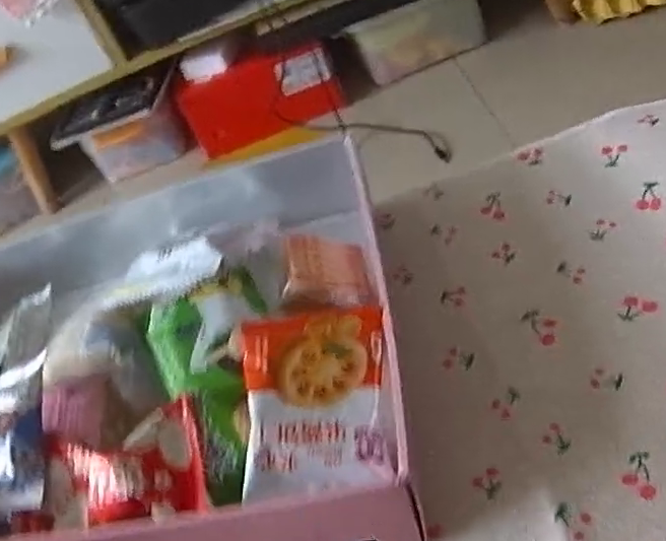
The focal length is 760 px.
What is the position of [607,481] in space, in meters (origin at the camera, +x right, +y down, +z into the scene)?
(0.097, 0.067, 0.241)

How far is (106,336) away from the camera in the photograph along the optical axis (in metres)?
0.301

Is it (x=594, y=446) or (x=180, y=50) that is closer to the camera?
(x=594, y=446)

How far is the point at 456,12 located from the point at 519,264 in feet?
2.779

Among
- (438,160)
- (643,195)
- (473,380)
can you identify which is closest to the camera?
(473,380)

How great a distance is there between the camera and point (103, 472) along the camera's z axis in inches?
9.53

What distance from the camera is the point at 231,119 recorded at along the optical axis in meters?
1.089

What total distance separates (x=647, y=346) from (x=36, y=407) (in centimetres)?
23.7

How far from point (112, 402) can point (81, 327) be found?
3.8 cm

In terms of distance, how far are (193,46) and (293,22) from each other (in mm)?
143

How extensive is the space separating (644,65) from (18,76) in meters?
0.877

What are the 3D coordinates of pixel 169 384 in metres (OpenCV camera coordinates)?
(-0.061, 0.042, 0.275)

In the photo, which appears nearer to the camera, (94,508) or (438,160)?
(94,508)

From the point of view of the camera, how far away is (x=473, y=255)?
1.116 ft

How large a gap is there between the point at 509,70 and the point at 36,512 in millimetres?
963

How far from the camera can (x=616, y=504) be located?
0.234 m

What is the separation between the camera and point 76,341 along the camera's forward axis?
0.302m

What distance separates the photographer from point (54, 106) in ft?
3.396

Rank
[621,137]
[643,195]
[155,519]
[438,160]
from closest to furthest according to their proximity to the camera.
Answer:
[155,519]
[643,195]
[621,137]
[438,160]

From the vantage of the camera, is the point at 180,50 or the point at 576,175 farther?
the point at 180,50

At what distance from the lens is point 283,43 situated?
3.411ft

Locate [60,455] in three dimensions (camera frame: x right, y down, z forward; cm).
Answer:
(-9.9, 6.8, 26.0)

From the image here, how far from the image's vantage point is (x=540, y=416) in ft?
0.881
